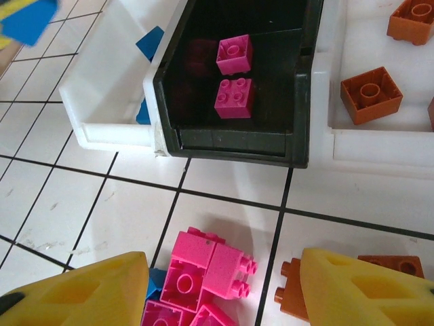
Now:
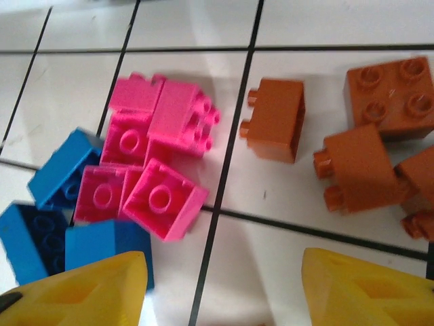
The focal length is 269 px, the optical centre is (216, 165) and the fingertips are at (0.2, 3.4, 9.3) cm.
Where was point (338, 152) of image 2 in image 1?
out of view
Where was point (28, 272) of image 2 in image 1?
out of view
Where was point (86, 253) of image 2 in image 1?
out of view
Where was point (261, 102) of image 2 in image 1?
[292, 281]
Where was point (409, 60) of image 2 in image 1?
[405, 263]
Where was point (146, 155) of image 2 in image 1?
[198, 301]
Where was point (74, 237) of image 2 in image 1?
out of view
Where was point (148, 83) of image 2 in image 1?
[203, 241]
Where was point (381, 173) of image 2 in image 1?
out of view
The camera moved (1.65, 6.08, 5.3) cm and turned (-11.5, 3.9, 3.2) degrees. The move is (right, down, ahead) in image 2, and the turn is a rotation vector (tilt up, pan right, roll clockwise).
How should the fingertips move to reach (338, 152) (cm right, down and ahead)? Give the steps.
Match in image 1: out of view, so can't triangulate
Estimated depth ~ 10.6 cm
Right of the camera = (x - centre x) * depth / focal length = (338 - 216) * 10.6 / 269 = 4.8 cm
Down from the camera = (y - centre y) * depth / focal length = (152 - 165) * 10.6 / 269 = -0.5 cm
From the fingertips = (right, down, depth) - fingertips = (4.8, -0.5, 10.6) - (0.2, 3.4, 9.3) = (4.6, -3.9, 1.3) cm
Between the fingers? no
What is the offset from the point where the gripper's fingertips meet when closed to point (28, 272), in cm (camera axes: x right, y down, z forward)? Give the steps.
Match in image 1: out of view, so can't triangulate
Estimated depth ~ 14.4 cm
Right of the camera ~ -10.2 cm
Down from the camera ~ 5.8 cm
From the fingertips = (right, down, depth) - fingertips = (-10.2, 5.8, 14.4) - (0.2, 3.4, 9.3) = (-10.4, 2.4, 5.1) cm
Between the fingers? no
